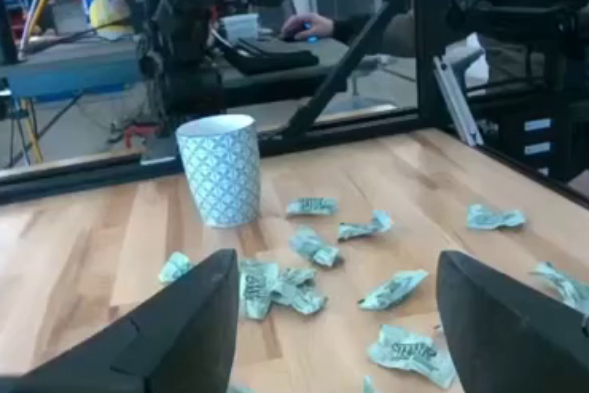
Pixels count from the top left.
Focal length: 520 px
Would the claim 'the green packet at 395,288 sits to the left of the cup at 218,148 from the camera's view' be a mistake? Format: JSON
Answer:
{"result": "yes"}
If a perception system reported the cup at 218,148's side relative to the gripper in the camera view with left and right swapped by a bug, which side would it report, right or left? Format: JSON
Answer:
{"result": "right"}
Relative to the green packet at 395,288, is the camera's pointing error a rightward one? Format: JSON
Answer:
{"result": "no"}
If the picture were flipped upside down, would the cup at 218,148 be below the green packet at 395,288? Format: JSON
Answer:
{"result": "yes"}
